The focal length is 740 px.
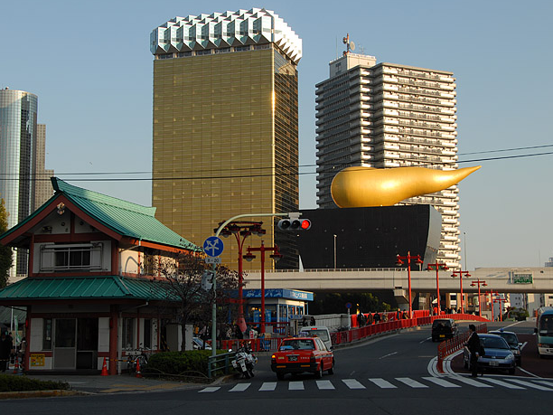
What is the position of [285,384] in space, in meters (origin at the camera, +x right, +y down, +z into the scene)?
(0.33, 6.23, 26.02)

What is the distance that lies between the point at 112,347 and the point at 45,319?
12.2 feet

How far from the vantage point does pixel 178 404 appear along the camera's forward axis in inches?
691

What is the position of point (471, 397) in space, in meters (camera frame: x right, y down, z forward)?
(4.74, 4.62, 18.17)

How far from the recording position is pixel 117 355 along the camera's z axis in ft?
105

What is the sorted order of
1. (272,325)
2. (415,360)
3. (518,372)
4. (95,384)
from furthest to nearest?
(272,325)
(415,360)
(518,372)
(95,384)

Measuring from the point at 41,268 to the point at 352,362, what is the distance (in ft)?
54.3

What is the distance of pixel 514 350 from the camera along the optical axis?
35.3 metres

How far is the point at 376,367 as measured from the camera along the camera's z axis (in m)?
34.5

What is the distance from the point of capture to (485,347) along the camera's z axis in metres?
30.5

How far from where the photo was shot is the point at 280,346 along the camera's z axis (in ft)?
96.4

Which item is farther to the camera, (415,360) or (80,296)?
(415,360)

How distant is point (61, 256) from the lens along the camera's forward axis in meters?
34.2

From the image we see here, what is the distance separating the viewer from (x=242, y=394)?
21054mm

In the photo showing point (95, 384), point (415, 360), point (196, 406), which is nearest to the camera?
point (196, 406)

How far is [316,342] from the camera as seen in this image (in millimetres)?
29693

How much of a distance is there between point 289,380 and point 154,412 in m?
13.6

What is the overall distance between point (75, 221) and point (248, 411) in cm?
2083

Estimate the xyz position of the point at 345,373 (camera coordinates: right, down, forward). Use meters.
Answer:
(2.91, 7.00, 31.21)

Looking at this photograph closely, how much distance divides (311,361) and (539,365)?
42.4ft

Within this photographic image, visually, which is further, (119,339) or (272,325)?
(272,325)

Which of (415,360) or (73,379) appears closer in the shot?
(73,379)

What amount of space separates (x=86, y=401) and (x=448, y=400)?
9.31 meters
